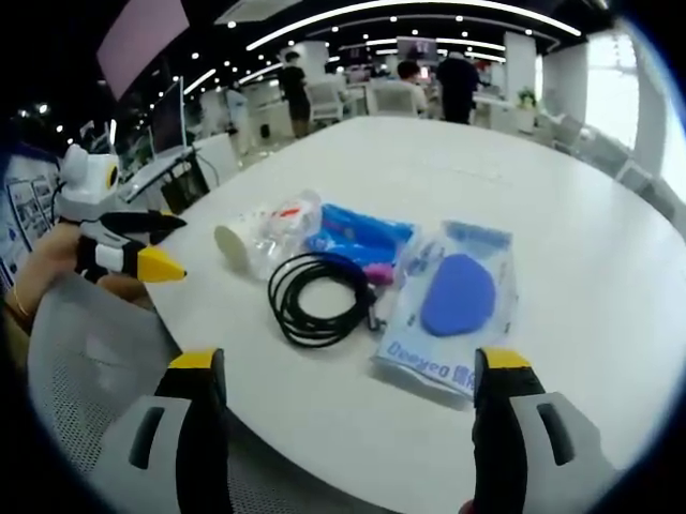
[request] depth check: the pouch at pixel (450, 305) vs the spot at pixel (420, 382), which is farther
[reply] pouch at pixel (450, 305)
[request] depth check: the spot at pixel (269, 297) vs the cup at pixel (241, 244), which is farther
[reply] cup at pixel (241, 244)
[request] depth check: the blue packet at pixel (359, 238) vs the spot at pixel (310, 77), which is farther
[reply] spot at pixel (310, 77)
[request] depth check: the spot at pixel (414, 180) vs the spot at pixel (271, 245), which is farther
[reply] spot at pixel (414, 180)
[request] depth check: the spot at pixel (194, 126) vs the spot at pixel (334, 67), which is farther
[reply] spot at pixel (194, 126)
